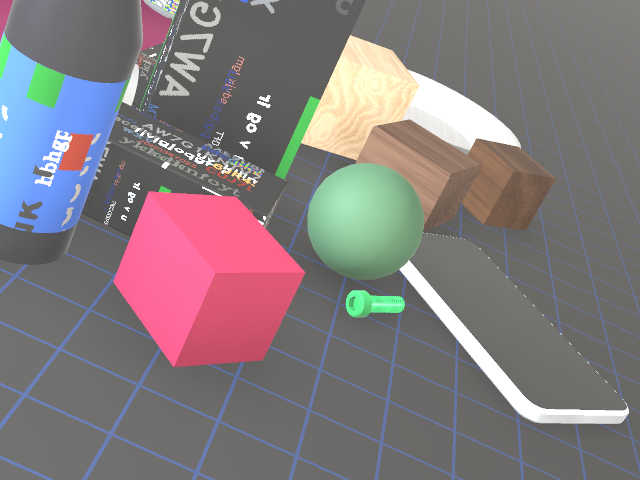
<question>Along the viewing direction, how far away is the point at x=88, y=105?
(A) 0.213m
(B) 0.366m</question>
<answer>B</answer>
<question>Could you work out the distance between the bolt located at x=372, y=304 and the phone located at x=509, y=336?
(A) 0.029m
(B) 0.047m
(C) 0.078m
(D) 0.129m</question>
<answer>C</answer>
<question>Which is farther away in this picture, the block located at x=206, y=279 or the bolt located at x=372, y=304?
(A) the block
(B) the bolt</question>
<answer>B</answer>
<question>Which is farther away in this picture, the cube located at x=506, y=185 or the phone located at x=509, y=336?
(A) the cube
(B) the phone</question>
<answer>A</answer>
<question>The point at x=202, y=281: less than 0.2m from camera?
(A) No
(B) Yes</question>
<answer>A</answer>
<question>Seen from the camera, which is farther off, the point at x=185, y=67 or the point at x=133, y=240?
(A) the point at x=185, y=67
(B) the point at x=133, y=240</question>
<answer>A</answer>
<question>Looking at this photo, what's the depth of the point at x=307, y=112?
(A) 0.741m
(B) 0.478m</question>
<answer>B</answer>
